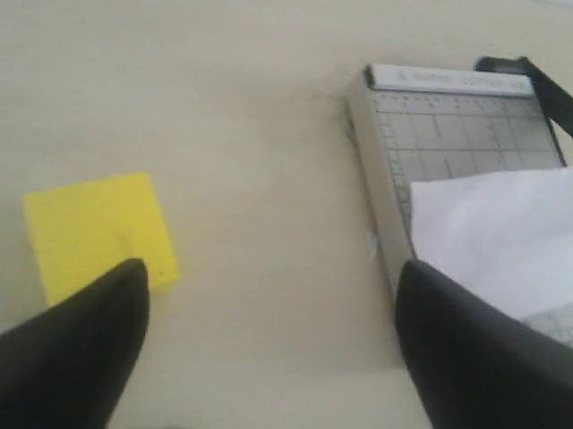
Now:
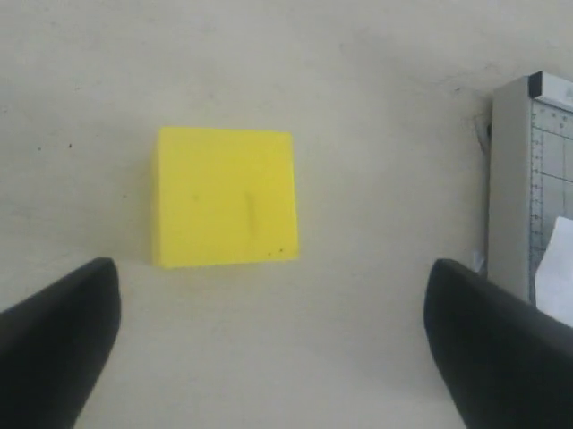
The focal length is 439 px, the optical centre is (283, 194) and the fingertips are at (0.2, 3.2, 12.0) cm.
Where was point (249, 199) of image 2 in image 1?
[121, 236]
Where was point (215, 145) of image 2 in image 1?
[78, 198]
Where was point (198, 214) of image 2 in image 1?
[75, 261]
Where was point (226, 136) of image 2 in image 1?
[88, 188]
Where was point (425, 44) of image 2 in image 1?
[276, 65]
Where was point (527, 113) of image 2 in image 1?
[370, 101]
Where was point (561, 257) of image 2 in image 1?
[429, 216]
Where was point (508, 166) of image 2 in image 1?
[371, 151]
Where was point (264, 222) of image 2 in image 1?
[140, 253]
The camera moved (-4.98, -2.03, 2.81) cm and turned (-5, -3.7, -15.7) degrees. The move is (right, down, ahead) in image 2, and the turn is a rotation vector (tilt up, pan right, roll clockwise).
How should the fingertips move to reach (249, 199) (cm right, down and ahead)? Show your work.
Same point in image 1: (121, 236)
Lens distortion: small
Without the rotation = (121, 236) rotated by (5, 3.7, 15.7) degrees = (152, 157)
Disparity in x = 152 − 249 = -97 px
Pixels from centre = 152 − 283 = -131 px
Depth = (focal length × move right − pixels from centre × move ahead) / disparity = (439 × (-4.98) − (-131) × 2.81) / (-97) = (-2186.22 − (-368.11)) / (-97) = -1818.11 / (-97) = 18.7 cm
Right of the camera = (x − centre x) × depth / focal length = (249 − 283) × 18.7 / 439 = -1.4 cm
Down from the camera = (y − centre y) × depth / focal length = (199 − 194) × 18.7 / 439 = 0.2 cm
Offset = (right, down, depth) − fingertips = (-1.4, 0.2, 18.7) − (0.2, 3.2, 12.0) = (-1.6, -3.0, 6.7) cm
Between the fingers? no
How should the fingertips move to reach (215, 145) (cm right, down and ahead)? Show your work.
Same point in image 1: (78, 198)
Lens distortion: small
Without the rotation = (78, 198) rotated by (5, 3.7, 15.7) degrees = (121, 110)
Disparity in x = 121 − 215 = -94 px
Pixels from centre = 121 − 283 = -162 px
Depth = (focal length × move right − pixels from centre × move ahead) / disparity = (439 × (-4.98) − (-162) × 2.81) / (-94) = (-2186.22 − (-455.22)) / (-94) = -1731 / (-94) = 18.4 cm
Right of the camera = (x − centre x) × depth / focal length = (215 − 283) × 18.4 / 439 = -2.9 cm
Down from the camera = (y − centre y) × depth / focal length = (145 − 194) × 18.4 / 439 = -2.1 cm
Offset = (right, down, depth) − fingertips = (-2.9, -2.1, 18.4) − (0.2, 3.2, 12.0) = (-3.1, -5.3, 6.4) cm
Between the fingers? no
